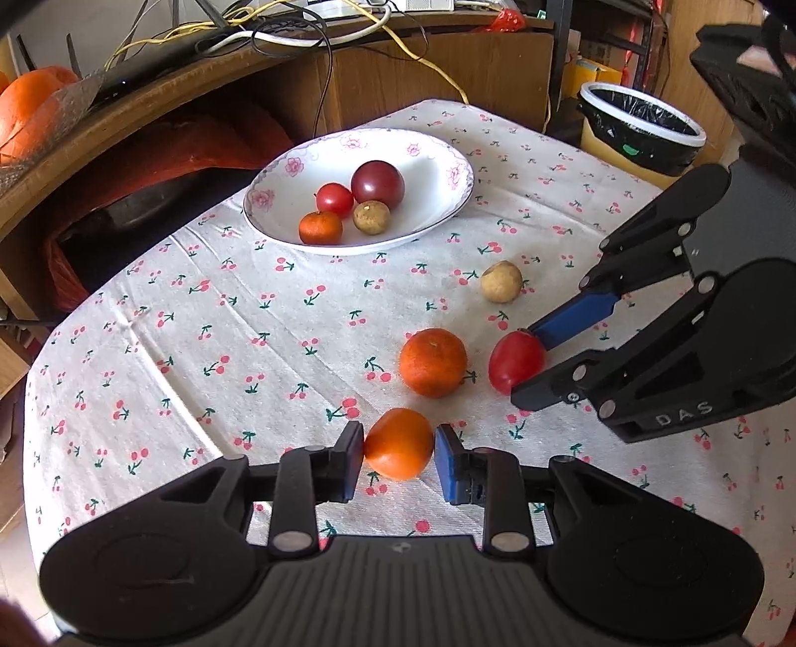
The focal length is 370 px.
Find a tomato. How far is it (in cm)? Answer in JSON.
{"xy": [515, 361], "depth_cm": 17.4}
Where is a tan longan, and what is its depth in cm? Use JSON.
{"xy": [501, 281], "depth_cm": 20.8}
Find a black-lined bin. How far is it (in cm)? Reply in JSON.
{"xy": [642, 130], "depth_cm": 40.8}
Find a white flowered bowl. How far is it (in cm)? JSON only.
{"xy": [438, 164], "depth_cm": 28.6}
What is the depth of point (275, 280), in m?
0.242
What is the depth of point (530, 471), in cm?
9.6
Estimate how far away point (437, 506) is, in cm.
15.5
